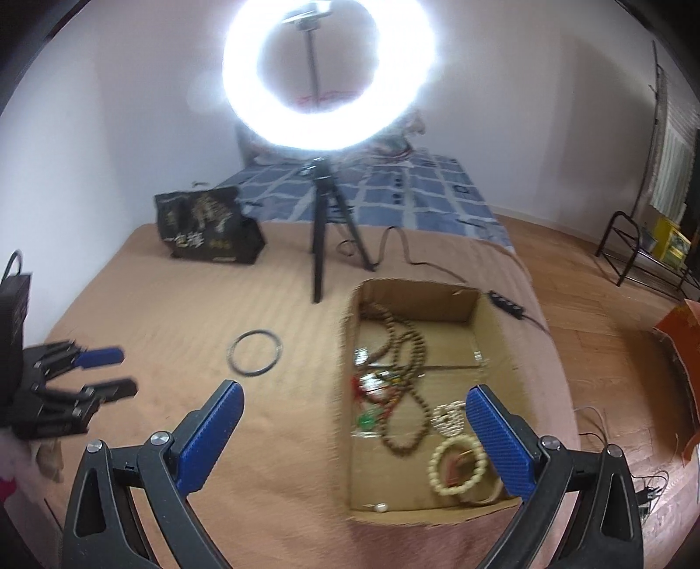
[request] Tell me how far into the scene the black printed bag at (x=210, y=230) sits, measured from the camera. Report lengths in millimetres. Tell me briefly.
[reply] Seen from the camera, the black printed bag at (x=210, y=230) lies at a depth of 433mm.
[request] Tell me how far into the scene the black tripod at (x=321, y=228) sits, measured from the camera. Report lengths in millimetres. Tell me briefly.
[reply] Seen from the camera, the black tripod at (x=321, y=228) lies at a depth of 363mm.
[request] Tell me how far into the scene the point at (x=347, y=390) sits, measured from the camera. Report lengths in millimetres. Tell me briefly.
[reply] Seen from the camera, the point at (x=347, y=390) lies at a depth of 244mm.
[request] Tell me how far into the scene the loose pearl at (x=379, y=507) sits, measured from the camera. Report lengths in millimetres. Tell me briefly.
[reply] Seen from the camera, the loose pearl at (x=379, y=507) lies at a depth of 184mm.
[request] Tell me how far into the scene the point at (x=285, y=121) sits, measured from the camera. Report lengths in millimetres. Tell me briefly.
[reply] Seen from the camera, the point at (x=285, y=121) lies at a depth of 278mm.
